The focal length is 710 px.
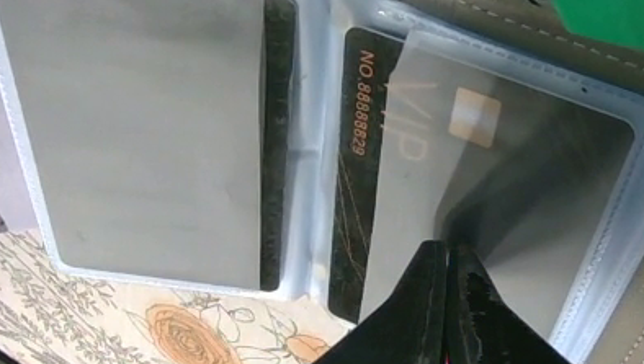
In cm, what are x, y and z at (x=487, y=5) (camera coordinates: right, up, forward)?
(2.8, 3.0, 11.5)

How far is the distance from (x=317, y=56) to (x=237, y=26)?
0.050 ft

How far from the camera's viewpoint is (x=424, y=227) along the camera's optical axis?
0.148 metres

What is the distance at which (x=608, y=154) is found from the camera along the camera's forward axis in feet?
0.372

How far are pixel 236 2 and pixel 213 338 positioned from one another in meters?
0.146

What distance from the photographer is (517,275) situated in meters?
0.141

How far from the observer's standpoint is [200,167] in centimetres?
15.7

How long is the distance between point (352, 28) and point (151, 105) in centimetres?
4.5

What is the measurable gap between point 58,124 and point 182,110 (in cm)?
2.7

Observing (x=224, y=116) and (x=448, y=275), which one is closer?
(x=448, y=275)

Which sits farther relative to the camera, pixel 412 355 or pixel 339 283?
pixel 339 283

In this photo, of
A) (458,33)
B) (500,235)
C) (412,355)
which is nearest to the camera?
(412,355)

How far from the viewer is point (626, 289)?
0.128m

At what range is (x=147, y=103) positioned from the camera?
0.484 feet

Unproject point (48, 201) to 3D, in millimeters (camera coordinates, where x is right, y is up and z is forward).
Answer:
(-60, -4, 171)

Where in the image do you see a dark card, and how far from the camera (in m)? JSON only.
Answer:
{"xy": [363, 164], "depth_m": 0.147}

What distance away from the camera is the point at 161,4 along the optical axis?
0.432 feet

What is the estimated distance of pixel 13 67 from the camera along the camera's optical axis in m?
0.145

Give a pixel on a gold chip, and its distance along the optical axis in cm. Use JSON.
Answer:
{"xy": [474, 116], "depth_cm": 12.4}
